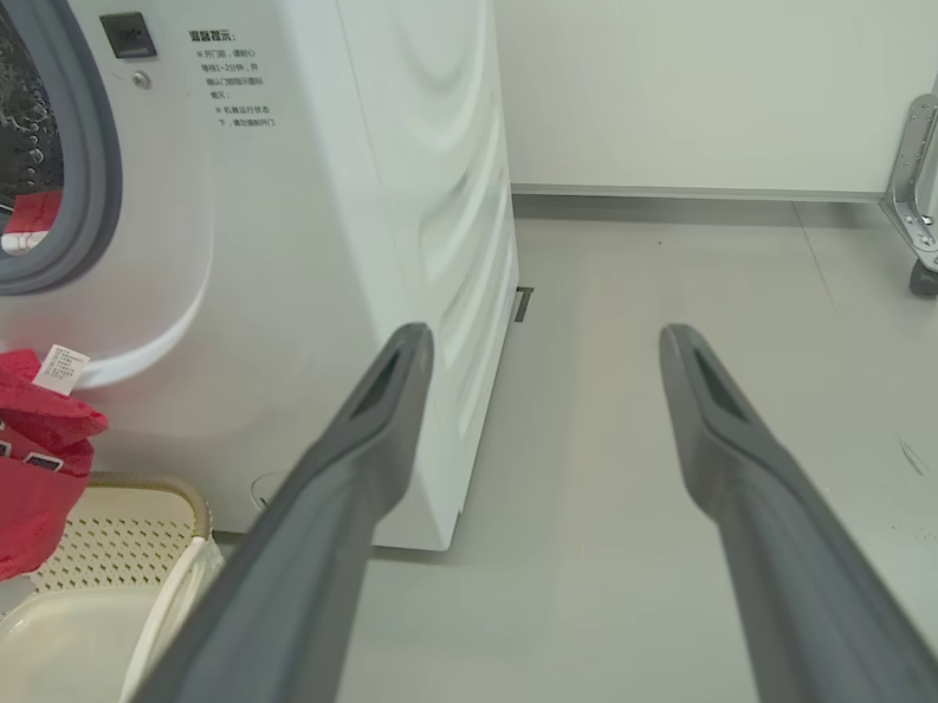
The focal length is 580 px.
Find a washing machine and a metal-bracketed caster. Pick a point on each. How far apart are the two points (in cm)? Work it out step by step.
Washing machine: pixel (173, 44), depth: about 26.8 cm
Metal-bracketed caster: pixel (935, 266), depth: about 77.2 cm
Gap in the image plane: about 72.4 cm
Depth gap = 77.2 - 26.8 = 50.4 cm
Straight-line distance = sqrt(gap in the image plane^2 + depth gap^2) = sqrt(72.4^2 + 50.4^2) = 88.2 cm
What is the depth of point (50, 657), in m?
0.508
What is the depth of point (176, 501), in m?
0.471
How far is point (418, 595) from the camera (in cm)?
53.6
